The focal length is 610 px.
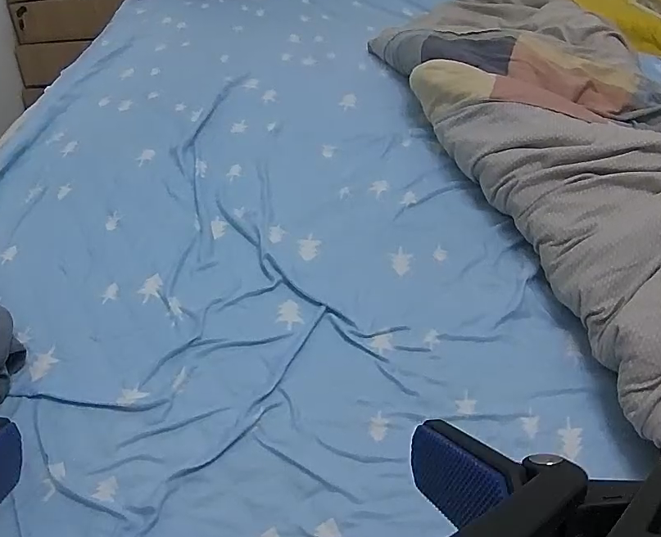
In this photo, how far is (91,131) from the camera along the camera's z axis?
93.6cm

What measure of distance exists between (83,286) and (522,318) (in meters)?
0.52

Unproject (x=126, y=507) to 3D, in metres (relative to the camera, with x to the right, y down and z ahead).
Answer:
(-0.173, 0.211, 0.479)

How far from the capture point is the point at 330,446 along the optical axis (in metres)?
0.55

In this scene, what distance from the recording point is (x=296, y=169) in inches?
34.03

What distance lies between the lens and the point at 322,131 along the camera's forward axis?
0.94m

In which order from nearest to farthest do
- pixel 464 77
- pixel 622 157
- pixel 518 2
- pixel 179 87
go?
pixel 622 157 < pixel 464 77 < pixel 179 87 < pixel 518 2

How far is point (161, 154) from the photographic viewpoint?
0.89 metres

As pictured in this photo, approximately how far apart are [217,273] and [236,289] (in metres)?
0.04

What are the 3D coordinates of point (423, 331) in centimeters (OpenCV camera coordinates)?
(10.2, 6.8, 64.9)

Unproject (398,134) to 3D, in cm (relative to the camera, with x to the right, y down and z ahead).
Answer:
(11.0, -20.9, 93.8)

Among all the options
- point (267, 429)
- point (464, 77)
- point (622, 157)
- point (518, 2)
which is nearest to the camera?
point (267, 429)

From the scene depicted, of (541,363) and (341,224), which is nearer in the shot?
(541,363)

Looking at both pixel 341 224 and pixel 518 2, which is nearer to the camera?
pixel 341 224

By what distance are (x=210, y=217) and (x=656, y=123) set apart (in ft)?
2.44

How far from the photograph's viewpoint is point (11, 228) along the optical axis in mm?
750

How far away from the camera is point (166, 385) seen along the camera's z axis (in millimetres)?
581

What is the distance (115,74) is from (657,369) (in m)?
1.05

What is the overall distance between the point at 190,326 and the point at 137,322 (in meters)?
0.06

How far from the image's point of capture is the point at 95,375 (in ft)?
1.91

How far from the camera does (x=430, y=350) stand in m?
0.63

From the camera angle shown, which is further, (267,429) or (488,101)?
(488,101)

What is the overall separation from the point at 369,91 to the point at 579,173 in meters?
0.46
